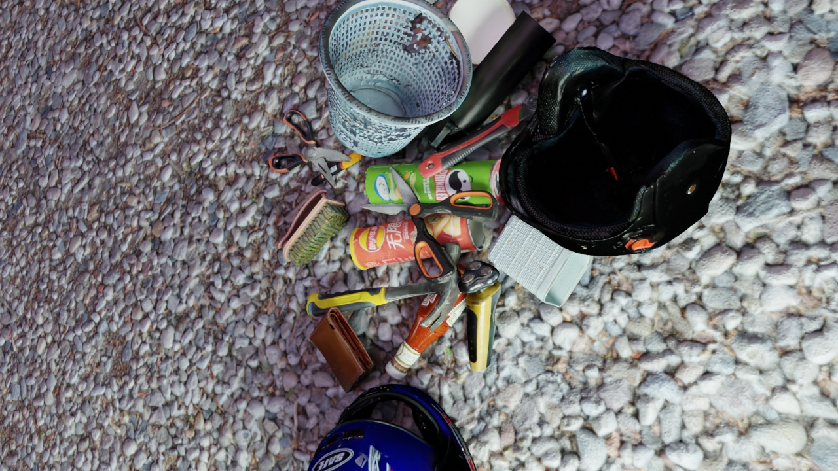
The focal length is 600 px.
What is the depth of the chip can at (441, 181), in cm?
96.7
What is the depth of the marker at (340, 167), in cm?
110.2
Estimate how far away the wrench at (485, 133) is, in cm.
92.0
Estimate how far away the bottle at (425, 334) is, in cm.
93.6
